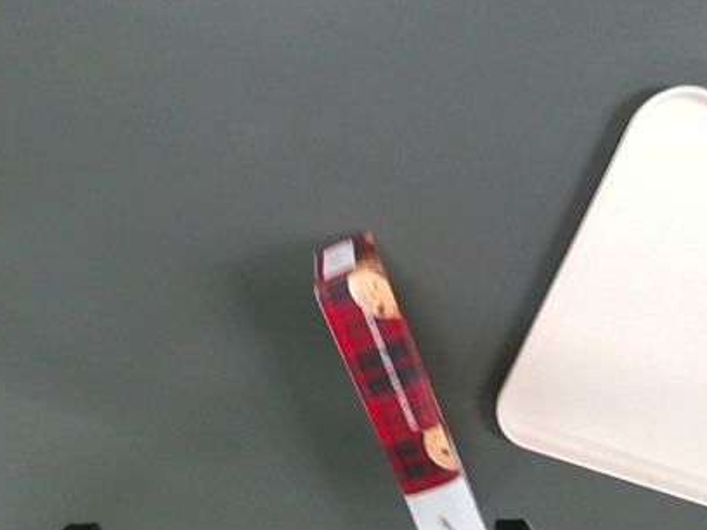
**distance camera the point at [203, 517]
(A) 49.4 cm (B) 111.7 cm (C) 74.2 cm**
(A)

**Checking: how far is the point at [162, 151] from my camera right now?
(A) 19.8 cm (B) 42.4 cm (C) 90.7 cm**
(B)

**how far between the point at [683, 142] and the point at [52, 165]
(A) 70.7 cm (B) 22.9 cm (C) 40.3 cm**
(C)

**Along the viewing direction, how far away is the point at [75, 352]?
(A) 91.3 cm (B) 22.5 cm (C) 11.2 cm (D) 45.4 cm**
(D)

